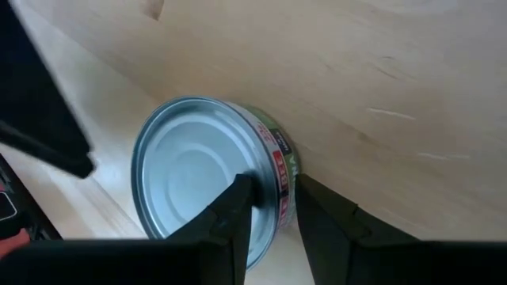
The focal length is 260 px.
[INFO] the can at [210, 138] distance along gripper axis: 1.4 cm
[INFO] the can at [210, 138] horizontal offset from tool tip: Left by 2.9 cm
